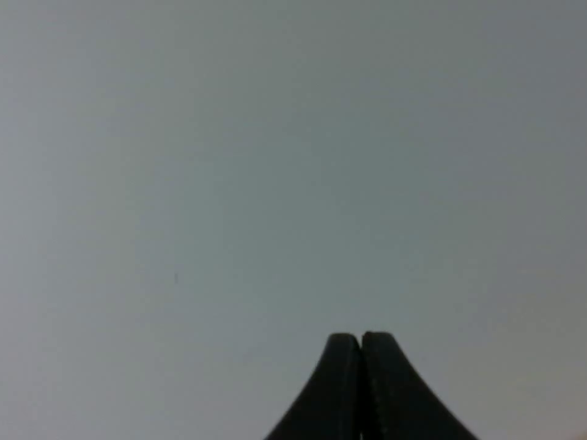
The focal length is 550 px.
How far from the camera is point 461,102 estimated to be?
16.02 inches

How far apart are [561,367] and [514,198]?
164mm

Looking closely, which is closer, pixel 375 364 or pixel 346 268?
pixel 375 364

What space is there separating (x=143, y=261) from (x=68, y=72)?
148 mm

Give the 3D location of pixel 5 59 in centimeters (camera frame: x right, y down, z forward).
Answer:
(-20.0, -11.2, 41.1)

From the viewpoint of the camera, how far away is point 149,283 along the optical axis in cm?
45.5

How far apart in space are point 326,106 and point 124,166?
0.16 meters

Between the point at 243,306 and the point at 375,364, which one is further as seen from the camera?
the point at 243,306

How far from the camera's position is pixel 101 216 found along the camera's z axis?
0.44 meters

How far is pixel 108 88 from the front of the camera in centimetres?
41.4

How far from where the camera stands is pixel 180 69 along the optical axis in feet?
1.34

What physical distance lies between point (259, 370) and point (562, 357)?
0.862 feet

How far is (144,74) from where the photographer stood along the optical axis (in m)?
0.41

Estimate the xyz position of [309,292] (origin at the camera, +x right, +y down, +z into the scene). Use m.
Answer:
(0.013, 0.059, 0.453)

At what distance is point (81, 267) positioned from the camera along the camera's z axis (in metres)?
0.45

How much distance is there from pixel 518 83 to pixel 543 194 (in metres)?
0.09

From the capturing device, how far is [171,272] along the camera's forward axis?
1.482ft

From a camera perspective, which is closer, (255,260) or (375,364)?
(375,364)

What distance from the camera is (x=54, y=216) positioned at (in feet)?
1.45

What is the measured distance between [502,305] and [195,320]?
0.26 metres

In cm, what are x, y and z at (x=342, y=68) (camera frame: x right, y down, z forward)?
(3.6, -11.0, 40.3)
